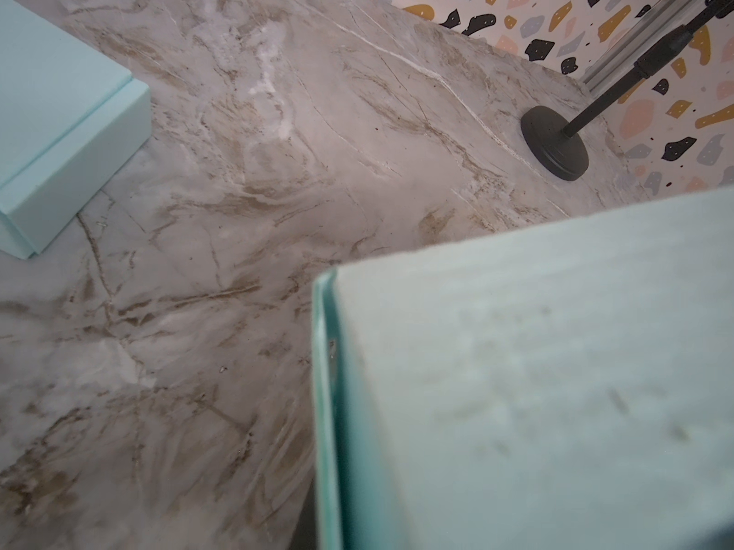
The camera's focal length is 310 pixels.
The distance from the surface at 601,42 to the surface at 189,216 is 79.9 cm.
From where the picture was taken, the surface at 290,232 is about 22.9 cm away.
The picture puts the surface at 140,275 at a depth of 17.2 cm.
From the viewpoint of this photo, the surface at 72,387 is 13.9 cm away.
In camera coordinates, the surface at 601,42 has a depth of 63.8 cm.
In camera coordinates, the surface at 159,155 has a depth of 20.6 cm.
